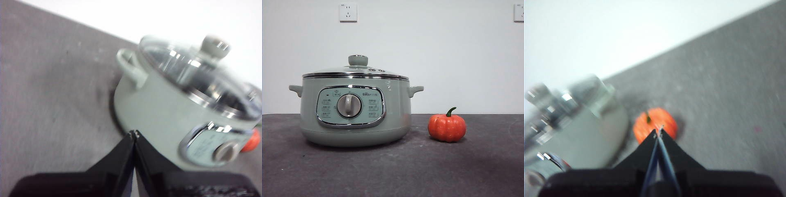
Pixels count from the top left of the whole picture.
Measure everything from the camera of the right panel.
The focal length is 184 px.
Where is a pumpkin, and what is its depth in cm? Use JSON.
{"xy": [655, 123], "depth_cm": 33.3}
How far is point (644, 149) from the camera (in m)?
0.096
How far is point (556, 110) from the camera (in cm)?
41.2
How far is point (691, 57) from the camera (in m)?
0.611
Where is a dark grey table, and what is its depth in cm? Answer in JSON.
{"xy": [728, 82], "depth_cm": 40.3}
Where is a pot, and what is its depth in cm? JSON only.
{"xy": [577, 127], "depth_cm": 32.7}
